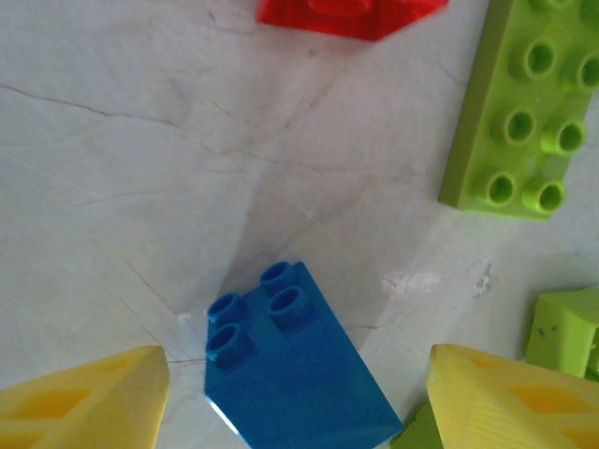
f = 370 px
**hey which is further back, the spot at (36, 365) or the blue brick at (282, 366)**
The spot at (36, 365)

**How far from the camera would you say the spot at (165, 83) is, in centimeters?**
8.6 centimeters

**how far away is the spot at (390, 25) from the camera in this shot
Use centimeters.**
7.9 centimeters

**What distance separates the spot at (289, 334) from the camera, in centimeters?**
7.7 centimeters

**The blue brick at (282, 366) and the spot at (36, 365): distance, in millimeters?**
72 millimeters

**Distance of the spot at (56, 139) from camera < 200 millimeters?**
Yes

